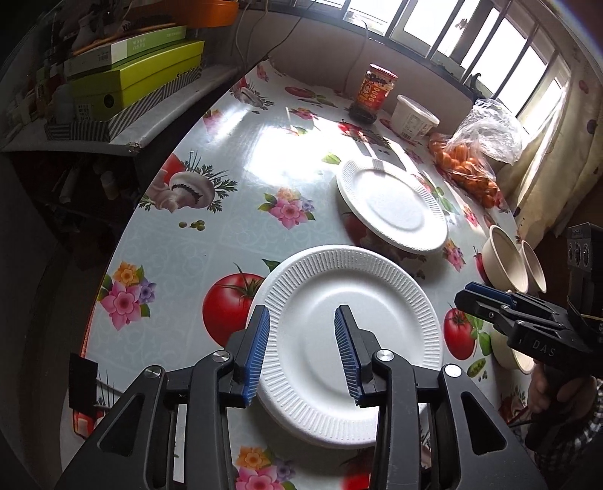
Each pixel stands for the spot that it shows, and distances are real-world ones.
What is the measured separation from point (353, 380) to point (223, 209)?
194 mm

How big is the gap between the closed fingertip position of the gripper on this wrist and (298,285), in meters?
0.06

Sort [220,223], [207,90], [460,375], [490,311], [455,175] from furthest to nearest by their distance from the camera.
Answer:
[455,175]
[207,90]
[220,223]
[490,311]
[460,375]

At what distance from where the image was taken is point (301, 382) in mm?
151

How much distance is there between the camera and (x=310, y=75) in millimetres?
508

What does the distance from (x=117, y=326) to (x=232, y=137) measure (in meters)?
0.27

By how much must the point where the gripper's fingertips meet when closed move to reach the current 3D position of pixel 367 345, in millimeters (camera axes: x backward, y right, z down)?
(46, 27, 3)

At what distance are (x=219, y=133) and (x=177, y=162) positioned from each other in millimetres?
88

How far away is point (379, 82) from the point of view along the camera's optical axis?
35.0 centimetres

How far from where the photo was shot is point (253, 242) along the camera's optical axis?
20.7cm

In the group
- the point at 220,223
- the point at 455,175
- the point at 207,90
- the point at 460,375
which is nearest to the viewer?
the point at 460,375

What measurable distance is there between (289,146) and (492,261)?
350 millimetres

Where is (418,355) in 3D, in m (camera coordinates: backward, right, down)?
(-0.181, 0.112, 0.097)

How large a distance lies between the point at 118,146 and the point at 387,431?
39.6 centimetres

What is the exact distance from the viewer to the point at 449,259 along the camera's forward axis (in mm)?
277

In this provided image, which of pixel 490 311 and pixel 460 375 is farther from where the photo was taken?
pixel 490 311

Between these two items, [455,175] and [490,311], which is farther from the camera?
[455,175]

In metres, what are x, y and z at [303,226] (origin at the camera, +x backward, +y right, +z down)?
(-0.232, 0.004, -0.025)

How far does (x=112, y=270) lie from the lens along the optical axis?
0.15 meters

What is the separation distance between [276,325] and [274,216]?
0.11 metres

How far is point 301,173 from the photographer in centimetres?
27.5

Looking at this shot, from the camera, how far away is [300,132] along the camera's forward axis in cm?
33.1

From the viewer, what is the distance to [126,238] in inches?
6.46

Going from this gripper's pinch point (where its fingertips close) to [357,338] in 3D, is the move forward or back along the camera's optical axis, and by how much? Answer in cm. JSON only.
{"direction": "back", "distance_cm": 4.2}

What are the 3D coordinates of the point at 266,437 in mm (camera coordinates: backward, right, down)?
(-125, -24, 133)

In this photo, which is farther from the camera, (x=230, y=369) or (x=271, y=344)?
(x=271, y=344)

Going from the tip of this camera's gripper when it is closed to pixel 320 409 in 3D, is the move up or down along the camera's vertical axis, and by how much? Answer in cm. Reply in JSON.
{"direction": "down", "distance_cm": 7.9}
